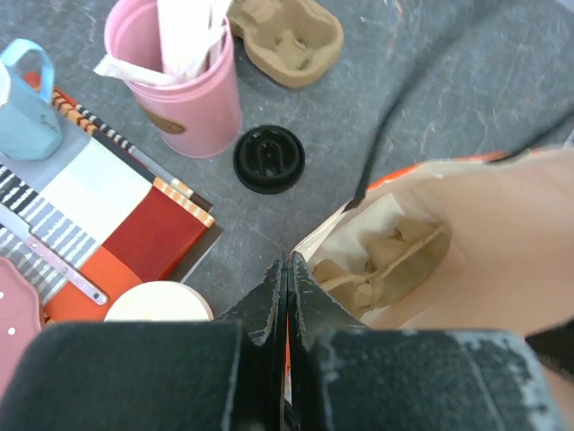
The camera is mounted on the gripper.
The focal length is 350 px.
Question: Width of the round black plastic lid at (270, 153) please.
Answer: 8.6 centimetres

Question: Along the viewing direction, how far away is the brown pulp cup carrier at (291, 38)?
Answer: 45.8 centimetres

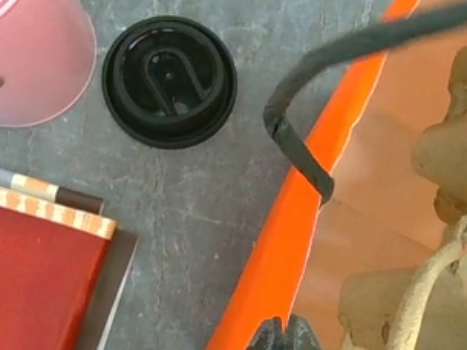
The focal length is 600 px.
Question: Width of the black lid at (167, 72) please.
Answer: 8.7 centimetres

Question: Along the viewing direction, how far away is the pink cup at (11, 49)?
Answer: 29.4 centimetres

